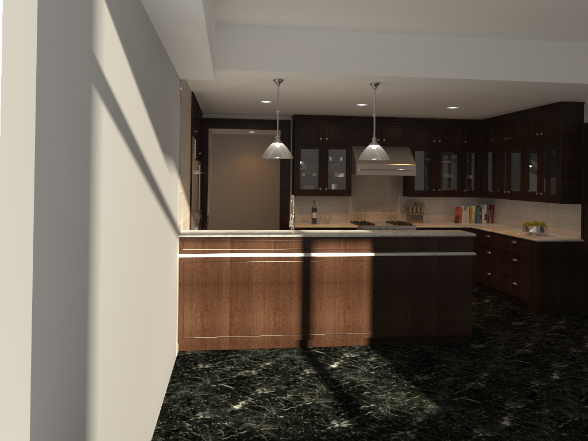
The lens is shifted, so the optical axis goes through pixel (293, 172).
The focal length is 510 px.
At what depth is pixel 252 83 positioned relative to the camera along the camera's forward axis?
17.3 feet

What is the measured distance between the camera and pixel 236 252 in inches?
184

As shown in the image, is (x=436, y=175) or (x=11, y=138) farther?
(x=436, y=175)

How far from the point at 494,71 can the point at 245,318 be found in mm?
3355

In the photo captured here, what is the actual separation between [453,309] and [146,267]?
328cm

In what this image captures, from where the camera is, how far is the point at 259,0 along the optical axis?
397 centimetres

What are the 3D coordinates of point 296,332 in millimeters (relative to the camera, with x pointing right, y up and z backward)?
(19, -1498, -4758)

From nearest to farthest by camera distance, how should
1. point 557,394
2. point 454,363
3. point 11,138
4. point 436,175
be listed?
point 11,138, point 557,394, point 454,363, point 436,175

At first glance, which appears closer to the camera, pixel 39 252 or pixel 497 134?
pixel 39 252

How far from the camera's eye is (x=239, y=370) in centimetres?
423

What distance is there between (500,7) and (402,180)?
4500mm

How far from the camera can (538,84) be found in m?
5.14

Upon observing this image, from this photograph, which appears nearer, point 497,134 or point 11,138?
point 11,138

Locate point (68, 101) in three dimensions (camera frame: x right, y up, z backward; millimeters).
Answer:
(-639, 202, -1437)

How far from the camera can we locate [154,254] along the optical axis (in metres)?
3.13

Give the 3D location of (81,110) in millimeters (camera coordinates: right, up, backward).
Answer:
(-654, 191, -1559)

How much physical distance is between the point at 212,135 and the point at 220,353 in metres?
6.94

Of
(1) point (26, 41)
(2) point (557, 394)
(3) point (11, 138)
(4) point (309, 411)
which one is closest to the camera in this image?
(3) point (11, 138)

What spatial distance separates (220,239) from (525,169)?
4.53 m

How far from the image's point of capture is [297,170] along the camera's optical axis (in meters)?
7.80

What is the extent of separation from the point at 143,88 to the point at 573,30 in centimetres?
399

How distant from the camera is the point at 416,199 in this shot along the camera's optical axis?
834cm

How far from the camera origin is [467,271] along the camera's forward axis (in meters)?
4.96
